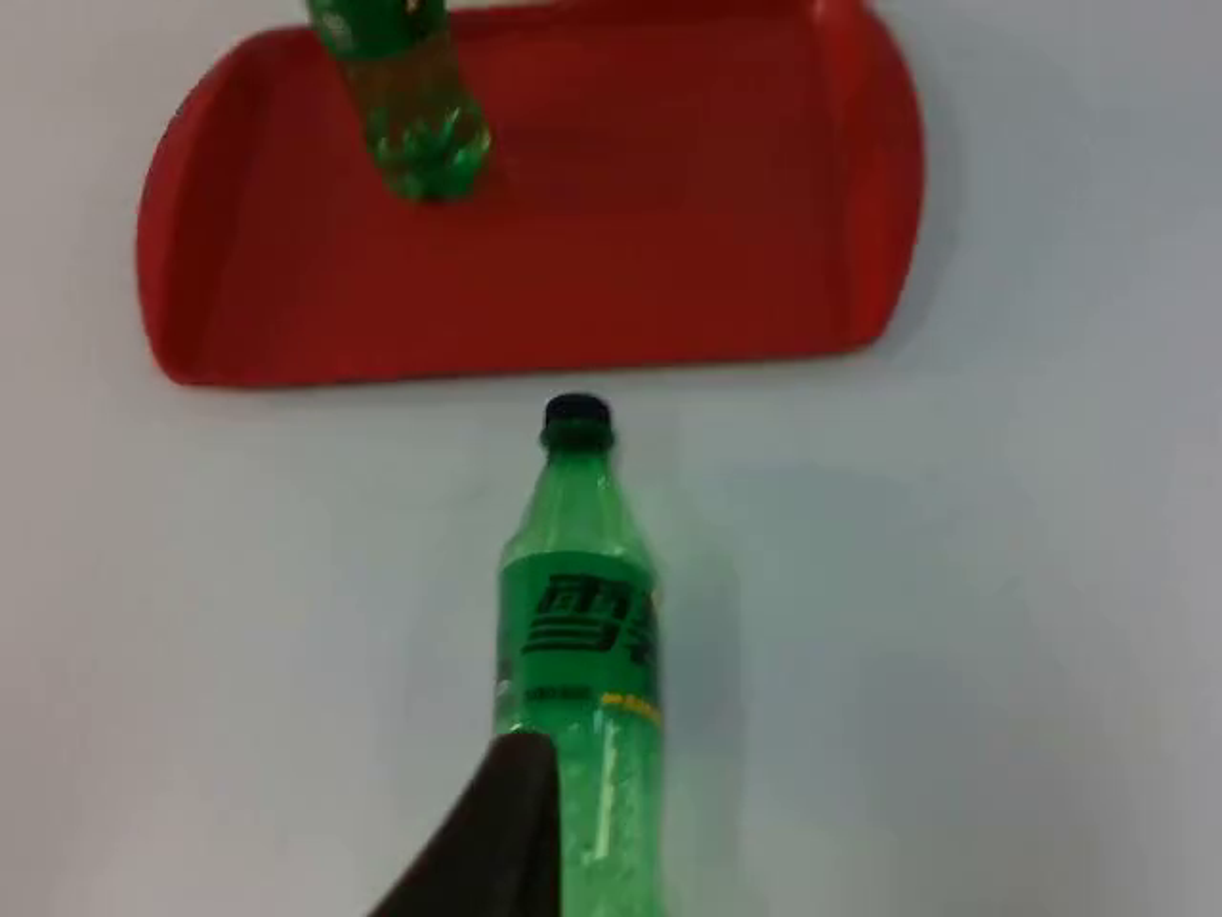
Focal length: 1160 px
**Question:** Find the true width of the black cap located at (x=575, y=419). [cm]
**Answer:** 2.8 cm

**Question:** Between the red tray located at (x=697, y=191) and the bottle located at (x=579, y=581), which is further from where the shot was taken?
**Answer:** the red tray

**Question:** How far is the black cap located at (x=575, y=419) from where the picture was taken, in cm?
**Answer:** 47.0 cm

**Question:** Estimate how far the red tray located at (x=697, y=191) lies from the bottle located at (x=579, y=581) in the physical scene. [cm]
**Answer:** 25.5 cm

